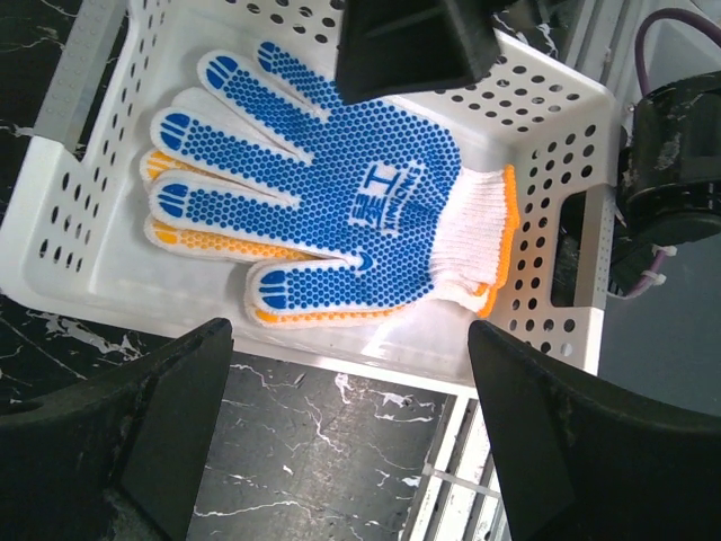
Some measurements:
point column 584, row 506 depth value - 7.6 cm
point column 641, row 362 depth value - 38.1 cm
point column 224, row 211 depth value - 24.3 cm
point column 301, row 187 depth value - 26.0 cm
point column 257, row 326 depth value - 27.1 cm
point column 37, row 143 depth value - 17.0 cm
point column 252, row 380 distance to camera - 26.8 cm
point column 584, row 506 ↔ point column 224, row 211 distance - 21.4 cm
